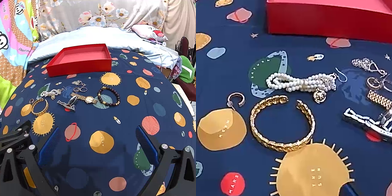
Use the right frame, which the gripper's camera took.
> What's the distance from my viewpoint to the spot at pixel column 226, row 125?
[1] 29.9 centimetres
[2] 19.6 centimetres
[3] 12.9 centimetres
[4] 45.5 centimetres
[2]
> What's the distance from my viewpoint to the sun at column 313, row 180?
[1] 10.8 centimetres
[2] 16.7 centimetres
[2]
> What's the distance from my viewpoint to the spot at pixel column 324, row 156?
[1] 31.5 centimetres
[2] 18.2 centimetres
[2]
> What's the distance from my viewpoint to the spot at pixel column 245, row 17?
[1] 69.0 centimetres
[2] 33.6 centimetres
[2]
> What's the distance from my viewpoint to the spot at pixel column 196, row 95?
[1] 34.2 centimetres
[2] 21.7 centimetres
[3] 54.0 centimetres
[2]
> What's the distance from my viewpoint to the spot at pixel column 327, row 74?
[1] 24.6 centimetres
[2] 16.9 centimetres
[1]
